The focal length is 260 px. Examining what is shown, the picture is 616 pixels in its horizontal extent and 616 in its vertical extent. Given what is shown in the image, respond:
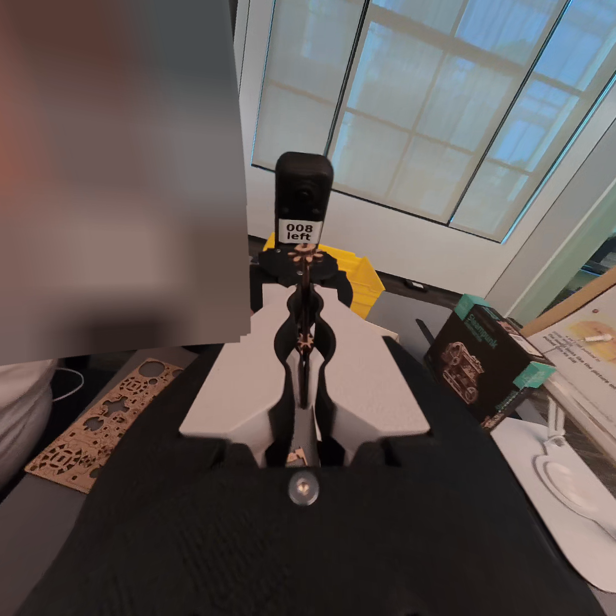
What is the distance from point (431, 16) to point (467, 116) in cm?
83.0

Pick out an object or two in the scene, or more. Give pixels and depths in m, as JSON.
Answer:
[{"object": "rod", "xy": [304, 373], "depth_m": 0.150}, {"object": "printed sheet", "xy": [583, 343], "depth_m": 0.363}]

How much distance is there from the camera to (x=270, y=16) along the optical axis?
207.9 cm

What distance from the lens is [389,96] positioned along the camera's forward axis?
2385mm

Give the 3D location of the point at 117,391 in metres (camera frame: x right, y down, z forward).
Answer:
(-0.240, 0.106, 0.327)

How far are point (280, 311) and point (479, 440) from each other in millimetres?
77

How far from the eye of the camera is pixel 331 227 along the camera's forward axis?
2920 mm

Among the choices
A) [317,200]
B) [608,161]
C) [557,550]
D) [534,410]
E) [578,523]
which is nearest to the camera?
[317,200]

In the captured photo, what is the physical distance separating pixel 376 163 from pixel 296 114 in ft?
2.969

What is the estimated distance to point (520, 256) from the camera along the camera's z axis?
9.876 ft

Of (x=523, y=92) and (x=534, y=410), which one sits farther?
(x=523, y=92)

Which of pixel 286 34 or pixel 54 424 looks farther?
pixel 286 34

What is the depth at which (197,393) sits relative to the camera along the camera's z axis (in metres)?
0.074

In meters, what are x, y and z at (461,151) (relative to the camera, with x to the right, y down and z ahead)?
(1.545, -1.570, 2.595)

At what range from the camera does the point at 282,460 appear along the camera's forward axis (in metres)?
0.312

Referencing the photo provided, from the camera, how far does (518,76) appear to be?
7.546 feet

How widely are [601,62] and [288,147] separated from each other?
2.806 m

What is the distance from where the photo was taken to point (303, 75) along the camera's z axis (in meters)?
2.313
